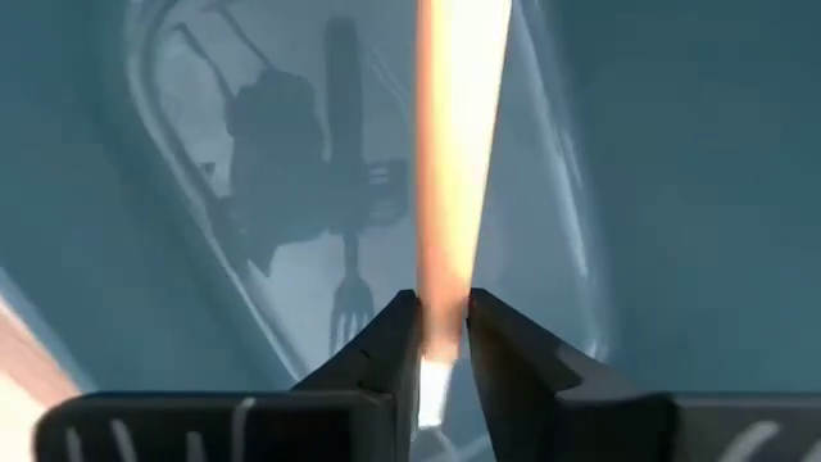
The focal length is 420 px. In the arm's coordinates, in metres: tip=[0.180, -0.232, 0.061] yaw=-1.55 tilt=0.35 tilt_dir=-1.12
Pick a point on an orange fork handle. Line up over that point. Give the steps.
Orange fork handle: at (452, 180)
Where the gripper would land: (447, 304)
Offset right in the picture ≈ -0.010 m
Offset up in the picture ≈ 0.035 m
Picture right, in the arm's axes = (cos(yaw), sin(yaw)) = (cos(-1.55), sin(-1.55)) = (0.021, -1.000)
Picture up, in the arm's axes = (-sin(yaw), cos(yaw)) = (1.000, 0.021)
Move = offset right · picture right + offset up · picture up = -0.010 · (0.021, -1.000) + 0.035 · (1.000, 0.021) = (0.035, 0.011) m
New position = tip + move = (0.180, -0.232) + (0.035, 0.011) = (0.215, -0.221) m
Distance to move = √(0.035² + 0.011²) = 0.037 m
Already lined up (within 0.02 m)? 0.037 ≥ 0.02, so no
